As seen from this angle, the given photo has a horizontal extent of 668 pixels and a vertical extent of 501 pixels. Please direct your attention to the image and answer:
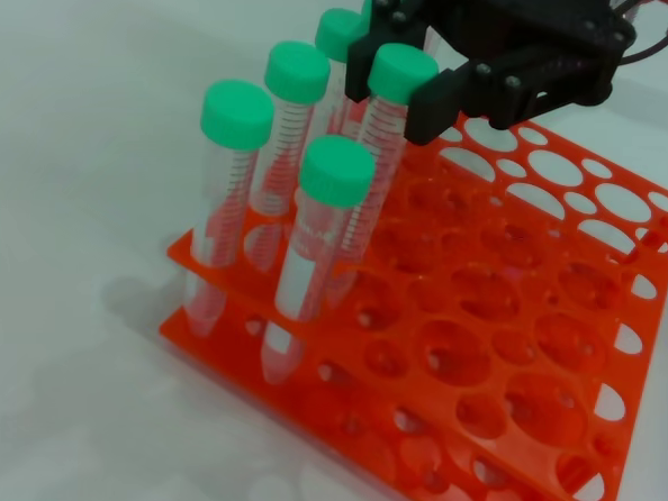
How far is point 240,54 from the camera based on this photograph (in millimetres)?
436

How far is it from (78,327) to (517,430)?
0.166 meters

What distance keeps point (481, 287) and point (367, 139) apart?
86 millimetres

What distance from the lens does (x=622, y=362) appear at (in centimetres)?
25.1

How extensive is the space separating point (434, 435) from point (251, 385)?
0.235ft

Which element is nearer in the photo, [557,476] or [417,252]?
[557,476]

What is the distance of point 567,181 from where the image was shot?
0.427m

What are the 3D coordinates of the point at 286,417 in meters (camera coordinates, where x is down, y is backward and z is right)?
(0.063, -0.258, -0.018)

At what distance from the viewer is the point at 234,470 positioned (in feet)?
0.789

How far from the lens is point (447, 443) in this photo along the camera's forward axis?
0.257 metres

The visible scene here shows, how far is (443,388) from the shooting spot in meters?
0.220

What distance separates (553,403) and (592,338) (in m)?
0.031

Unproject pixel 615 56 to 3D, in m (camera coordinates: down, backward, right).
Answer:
(-0.061, -0.219, 0.089)

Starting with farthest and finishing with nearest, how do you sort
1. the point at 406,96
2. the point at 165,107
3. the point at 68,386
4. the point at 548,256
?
1. the point at 165,107
2. the point at 548,256
3. the point at 68,386
4. the point at 406,96

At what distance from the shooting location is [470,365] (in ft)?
0.806

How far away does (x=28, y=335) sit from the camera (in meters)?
0.258

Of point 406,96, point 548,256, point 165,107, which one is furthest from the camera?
point 165,107

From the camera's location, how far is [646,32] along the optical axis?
2.133 ft

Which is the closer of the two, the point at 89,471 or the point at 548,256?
the point at 89,471

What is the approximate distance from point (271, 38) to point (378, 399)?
0.285 metres

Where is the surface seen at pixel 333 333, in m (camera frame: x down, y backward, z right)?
(0.027, -0.225, 0.000)

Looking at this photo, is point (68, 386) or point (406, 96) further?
point (68, 386)

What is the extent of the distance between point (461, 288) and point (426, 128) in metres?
0.090
